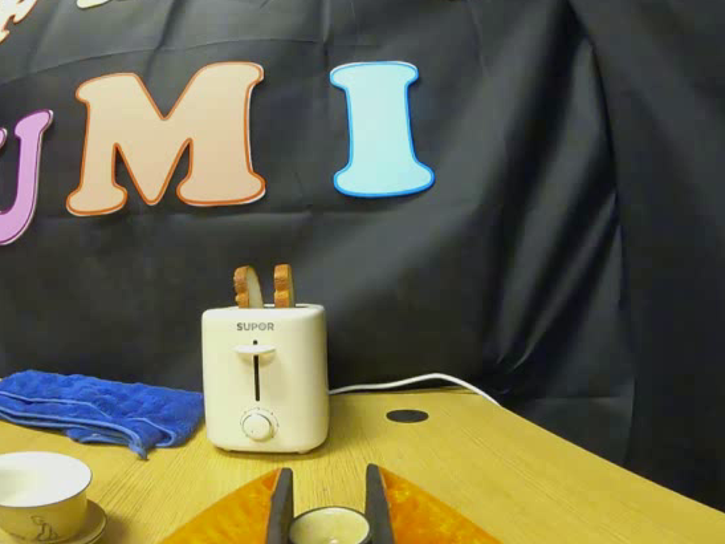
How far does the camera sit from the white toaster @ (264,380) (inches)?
16.4 in
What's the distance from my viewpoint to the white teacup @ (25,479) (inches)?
7.6 in
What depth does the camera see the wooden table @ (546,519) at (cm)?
25.3 cm
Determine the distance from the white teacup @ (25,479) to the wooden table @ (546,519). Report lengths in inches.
15.3 in
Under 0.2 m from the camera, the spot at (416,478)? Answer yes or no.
no
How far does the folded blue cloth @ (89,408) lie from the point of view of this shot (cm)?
43.7 cm
